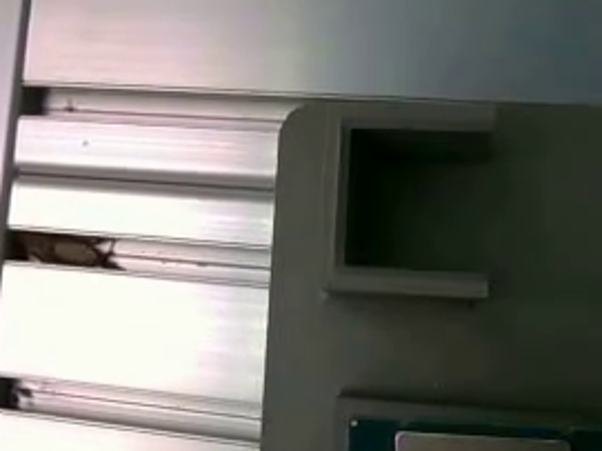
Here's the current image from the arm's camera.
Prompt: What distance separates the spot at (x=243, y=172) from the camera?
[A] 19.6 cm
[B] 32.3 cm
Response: A

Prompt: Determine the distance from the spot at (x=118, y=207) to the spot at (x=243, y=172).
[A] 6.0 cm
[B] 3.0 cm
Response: B

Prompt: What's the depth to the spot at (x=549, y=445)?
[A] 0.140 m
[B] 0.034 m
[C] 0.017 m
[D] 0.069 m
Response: A

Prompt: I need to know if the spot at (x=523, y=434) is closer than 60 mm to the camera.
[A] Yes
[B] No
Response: B

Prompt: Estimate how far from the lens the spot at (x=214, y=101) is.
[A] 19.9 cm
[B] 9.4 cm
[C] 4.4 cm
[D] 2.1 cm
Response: A

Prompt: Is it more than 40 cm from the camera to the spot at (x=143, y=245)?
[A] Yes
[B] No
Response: B

